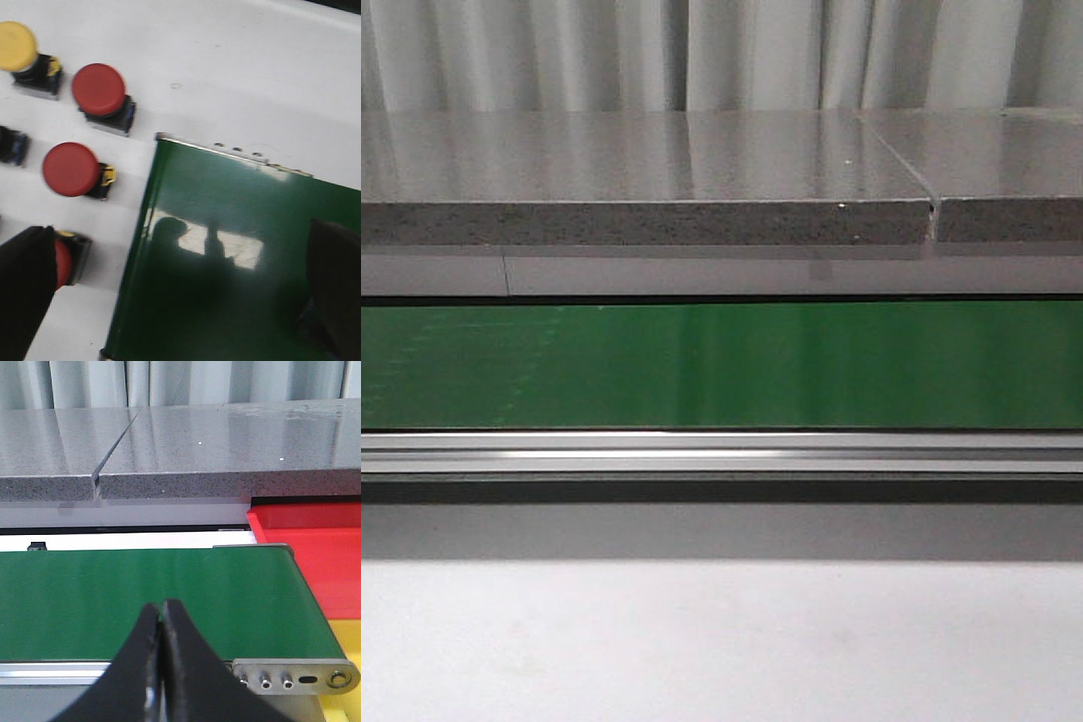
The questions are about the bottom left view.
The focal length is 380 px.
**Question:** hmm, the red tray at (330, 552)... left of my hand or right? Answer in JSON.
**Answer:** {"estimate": "right"}

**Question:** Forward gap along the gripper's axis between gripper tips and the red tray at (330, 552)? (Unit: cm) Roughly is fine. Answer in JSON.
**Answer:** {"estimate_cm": 36}

